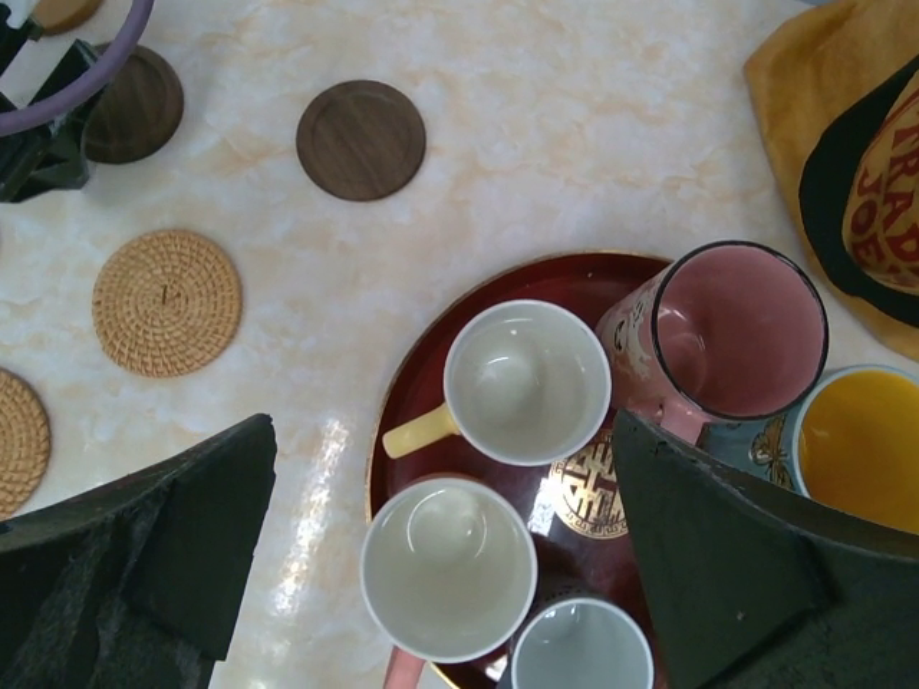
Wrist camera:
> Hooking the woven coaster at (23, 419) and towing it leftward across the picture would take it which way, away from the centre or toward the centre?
away from the centre
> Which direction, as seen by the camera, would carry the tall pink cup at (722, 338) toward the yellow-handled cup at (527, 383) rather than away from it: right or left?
left
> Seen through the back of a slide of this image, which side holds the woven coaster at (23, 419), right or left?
right
